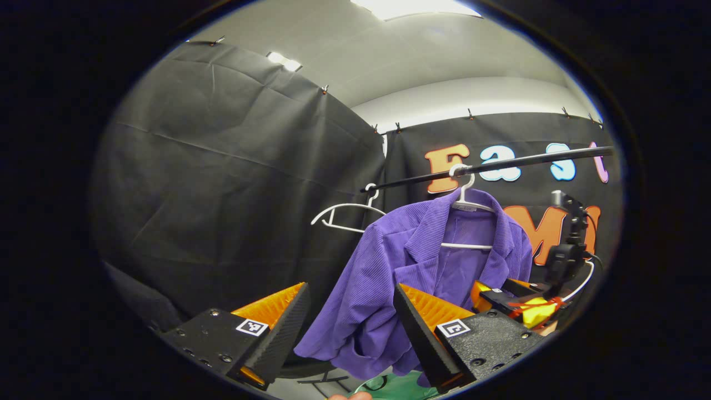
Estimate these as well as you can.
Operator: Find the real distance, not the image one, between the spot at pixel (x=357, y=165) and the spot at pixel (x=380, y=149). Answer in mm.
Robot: Roughly 362 millimetres in a straight line.
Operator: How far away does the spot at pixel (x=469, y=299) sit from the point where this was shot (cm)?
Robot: That's 27.6 centimetres.
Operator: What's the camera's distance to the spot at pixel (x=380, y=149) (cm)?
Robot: About 129.0 centimetres.
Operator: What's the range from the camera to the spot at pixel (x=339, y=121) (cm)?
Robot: I'd estimate 93.5 centimetres.
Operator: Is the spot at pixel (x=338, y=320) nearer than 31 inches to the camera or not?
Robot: yep
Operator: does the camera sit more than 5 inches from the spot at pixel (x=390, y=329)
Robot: yep
